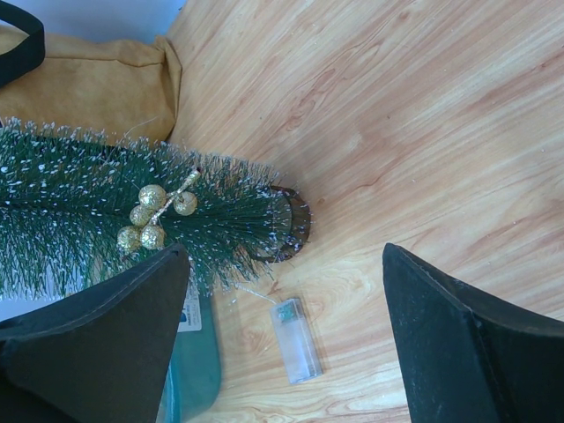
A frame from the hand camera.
Once the picture is given a quarter turn to the right, is the gold ornament sprig located at (144, 233) positioned higher or lower than the tree located at (27, 189)?
lower
Which side of the tree located at (27, 189) is the gold ornament sprig located at (144, 233) on, right or left?
right
